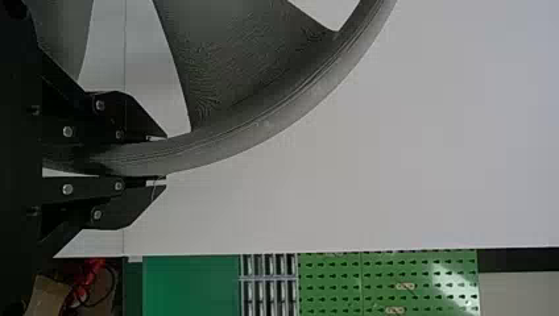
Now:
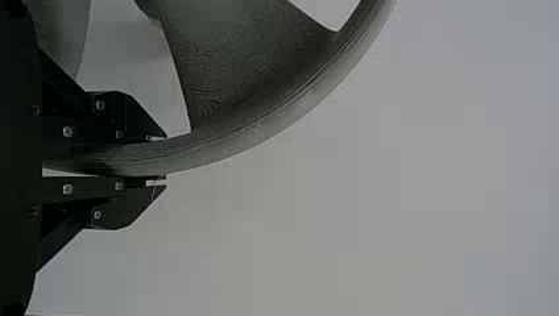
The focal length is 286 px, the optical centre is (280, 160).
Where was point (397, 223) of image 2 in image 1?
[416, 169]
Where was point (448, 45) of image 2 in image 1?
[443, 38]
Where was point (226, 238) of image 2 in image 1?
[293, 189]
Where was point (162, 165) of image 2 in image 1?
on the gripper
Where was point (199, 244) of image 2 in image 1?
[274, 195]
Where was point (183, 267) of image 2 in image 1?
[264, 213]
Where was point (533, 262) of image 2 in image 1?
[519, 190]
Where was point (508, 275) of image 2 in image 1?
[502, 201]
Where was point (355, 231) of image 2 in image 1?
[386, 177]
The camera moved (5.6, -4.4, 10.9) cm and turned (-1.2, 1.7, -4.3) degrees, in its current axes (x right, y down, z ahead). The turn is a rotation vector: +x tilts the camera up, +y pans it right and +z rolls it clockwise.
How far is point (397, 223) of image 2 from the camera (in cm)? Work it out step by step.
In image 1: (416, 169)
Lens distortion: small
Without the rotation = (416, 169) rotated by (1.2, -1.7, 4.3) degrees = (405, 173)
Parallax in y = 173 − 223 = -50 px
Pixels from centre = 173 − 160 = 13 px
Depth = (focal length × move down − pixels from centre × move ahead) / parallax = (286 × (-4.4) − 13 × 10.9) / (-50) = (-1258.4 − 141.7) / (-50) = -1400.1 / (-50) = 28.0 cm
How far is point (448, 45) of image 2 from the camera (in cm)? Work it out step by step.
In image 1: (443, 38)
Lens distortion: small
Without the rotation = (443, 38) rotated by (1.2, -1.7, 4.3) degrees = (442, 45)
Parallax in x = 442 − 448 = -6 px, too small to triangulate
Estimated depth ≈ 28.2 cm
